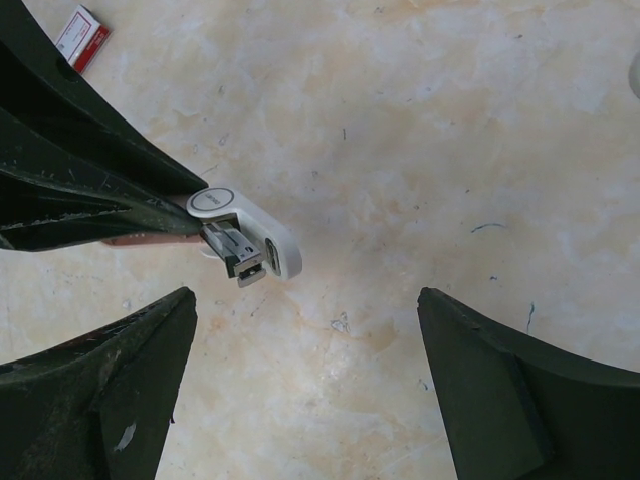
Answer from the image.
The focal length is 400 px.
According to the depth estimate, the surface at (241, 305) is 26.1 cm from the camera.
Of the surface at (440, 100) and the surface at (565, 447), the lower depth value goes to the surface at (565, 447).
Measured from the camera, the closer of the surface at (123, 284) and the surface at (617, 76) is the surface at (617, 76).
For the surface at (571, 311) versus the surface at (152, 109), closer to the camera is the surface at (571, 311).
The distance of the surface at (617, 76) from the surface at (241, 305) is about 24.7 cm.
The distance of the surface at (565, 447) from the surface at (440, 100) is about 20.4 cm.
